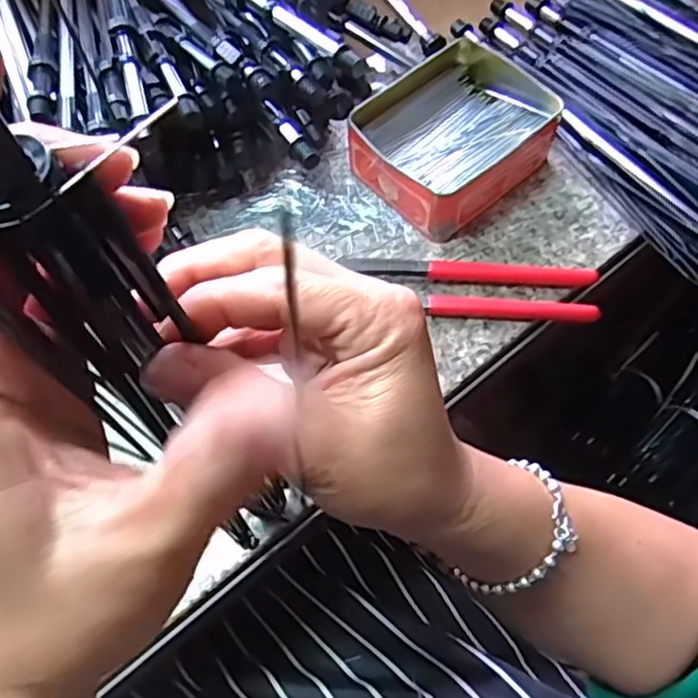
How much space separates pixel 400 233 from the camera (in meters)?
0.44

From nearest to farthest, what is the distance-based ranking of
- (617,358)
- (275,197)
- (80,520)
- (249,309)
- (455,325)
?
(80,520) < (249,309) < (455,325) < (275,197) < (617,358)

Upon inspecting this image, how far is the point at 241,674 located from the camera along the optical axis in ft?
1.46

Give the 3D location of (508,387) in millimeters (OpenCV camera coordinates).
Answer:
(268, 65, 1068)

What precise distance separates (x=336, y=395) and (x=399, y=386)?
0.76 inches

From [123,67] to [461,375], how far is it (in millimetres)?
276

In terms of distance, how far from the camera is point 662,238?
16.56 inches

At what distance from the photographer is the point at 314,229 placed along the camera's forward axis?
1.469 feet

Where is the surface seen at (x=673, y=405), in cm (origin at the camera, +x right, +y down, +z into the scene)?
(50.5, 8.8, 99.1)

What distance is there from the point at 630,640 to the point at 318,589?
253 mm

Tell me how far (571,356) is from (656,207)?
0.62 meters

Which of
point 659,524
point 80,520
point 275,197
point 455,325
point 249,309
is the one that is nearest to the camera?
point 80,520

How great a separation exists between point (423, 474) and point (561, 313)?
244 millimetres

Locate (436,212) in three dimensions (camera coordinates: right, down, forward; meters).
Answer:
(0.056, -0.088, 0.410)

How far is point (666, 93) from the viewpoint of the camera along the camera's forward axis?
47.3 cm

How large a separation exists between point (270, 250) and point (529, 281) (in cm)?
26.0

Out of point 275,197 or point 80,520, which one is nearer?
point 80,520

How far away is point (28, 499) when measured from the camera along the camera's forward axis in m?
0.12

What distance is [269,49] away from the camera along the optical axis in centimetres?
43.1

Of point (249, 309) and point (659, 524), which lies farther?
point (659, 524)

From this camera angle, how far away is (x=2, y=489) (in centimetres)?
11.7

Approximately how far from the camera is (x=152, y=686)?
44.9 cm
